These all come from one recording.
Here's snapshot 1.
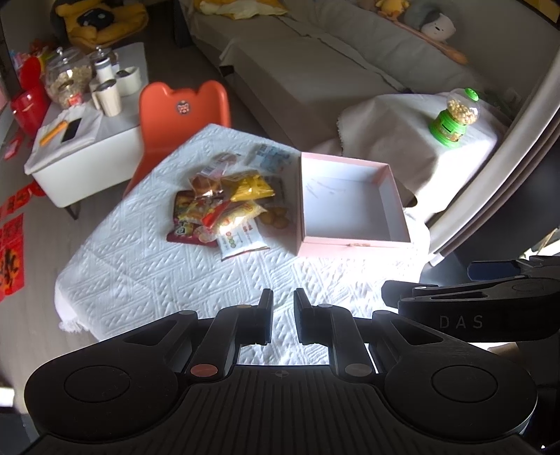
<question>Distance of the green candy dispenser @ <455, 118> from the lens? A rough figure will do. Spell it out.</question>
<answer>Forty-four centimetres.</answer>
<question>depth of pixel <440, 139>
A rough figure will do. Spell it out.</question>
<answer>Fifty centimetres.</answer>
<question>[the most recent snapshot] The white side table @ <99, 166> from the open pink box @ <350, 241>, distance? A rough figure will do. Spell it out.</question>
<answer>Ninety-three centimetres.</answer>
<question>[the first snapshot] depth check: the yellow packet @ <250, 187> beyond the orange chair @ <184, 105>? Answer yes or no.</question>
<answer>No.</answer>
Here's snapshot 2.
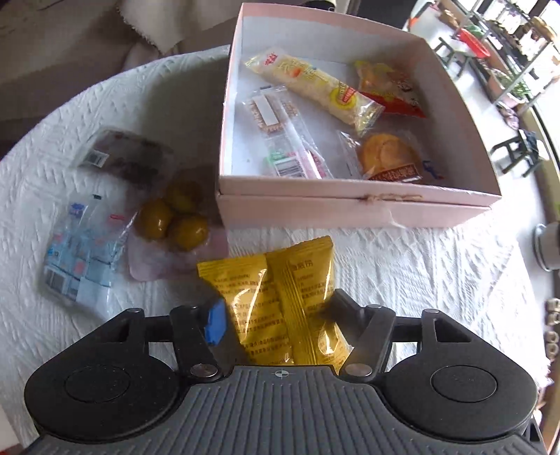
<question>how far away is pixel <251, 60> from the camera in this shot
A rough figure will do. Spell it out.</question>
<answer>Twenty-three centimetres.</answer>
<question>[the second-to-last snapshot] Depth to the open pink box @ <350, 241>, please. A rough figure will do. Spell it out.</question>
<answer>Forty centimetres.</answer>
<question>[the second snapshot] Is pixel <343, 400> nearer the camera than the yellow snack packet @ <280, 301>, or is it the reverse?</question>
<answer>Pixel <343, 400>.</answer>
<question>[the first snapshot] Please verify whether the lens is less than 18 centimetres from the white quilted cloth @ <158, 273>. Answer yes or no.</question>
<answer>No.</answer>
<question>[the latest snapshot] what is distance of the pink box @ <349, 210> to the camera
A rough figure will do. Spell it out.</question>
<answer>Sixteen centimetres.</answer>
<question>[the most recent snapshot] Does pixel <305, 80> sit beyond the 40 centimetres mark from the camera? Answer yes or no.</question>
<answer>No.</answer>
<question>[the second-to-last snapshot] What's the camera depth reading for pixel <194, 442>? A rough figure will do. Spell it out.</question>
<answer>Four centimetres.</answer>
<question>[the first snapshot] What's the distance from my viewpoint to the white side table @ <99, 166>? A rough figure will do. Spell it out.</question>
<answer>Eighty centimetres.</answer>
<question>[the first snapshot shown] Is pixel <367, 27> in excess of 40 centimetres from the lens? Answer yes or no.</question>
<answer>Yes.</answer>
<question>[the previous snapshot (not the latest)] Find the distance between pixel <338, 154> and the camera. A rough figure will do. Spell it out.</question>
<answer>Seventy-nine centimetres.</answer>
